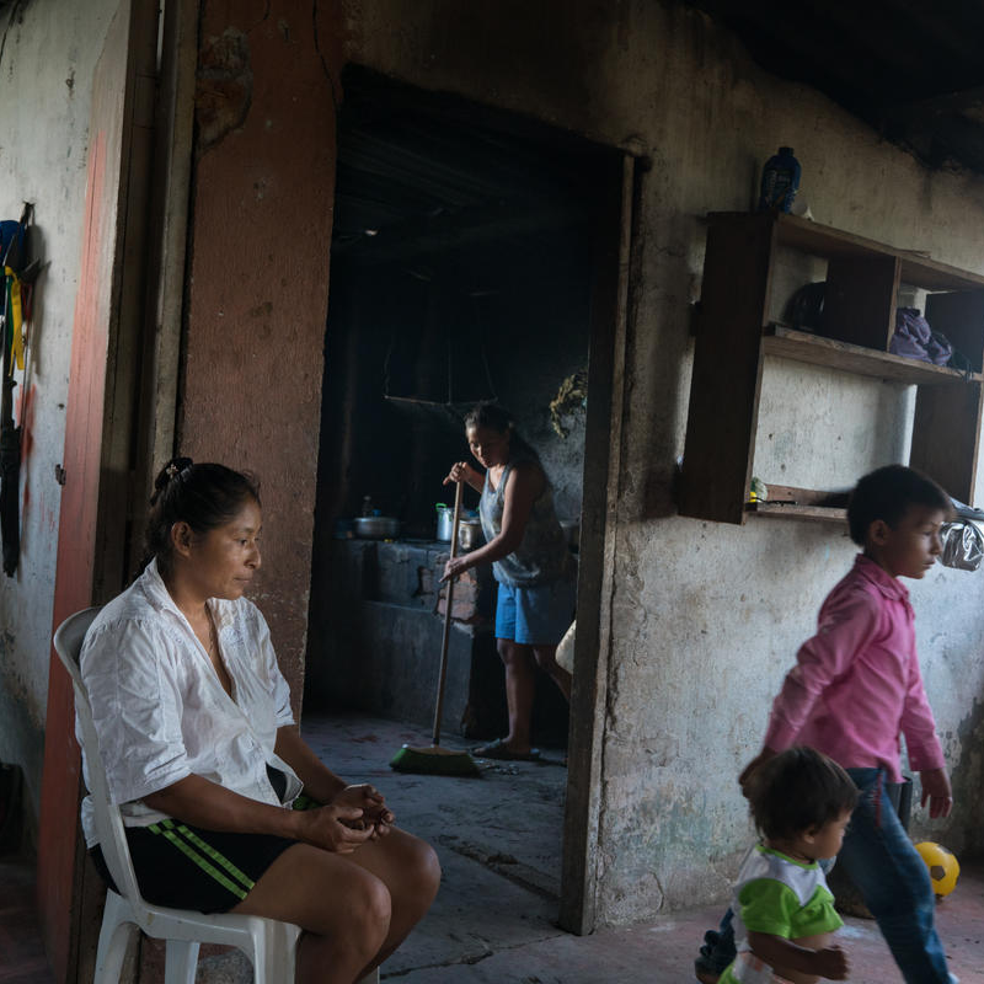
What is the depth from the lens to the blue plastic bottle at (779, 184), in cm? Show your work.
Edges: (785, 146), (775, 212)
Actual span across the line of sight ≈ 21.6 cm
Span in the image = √((785 - 775)² + (212 - 146)²) = 67 px
Focal length ≈ 1050 px
Distance from the camera = focal length × actual span / span in the image = 1050 × 21.6 / 67 = 338.5 cm
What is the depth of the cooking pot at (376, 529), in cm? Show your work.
Edges: (353, 528), (398, 528)
Actual span across the line of sight ≈ 28.6 cm
Span in the image = 398 - 353 = 45 px
Distance from the camera = focal length × actual span / span in the image = 1050 × 28.6 / 45 = 667.3 cm
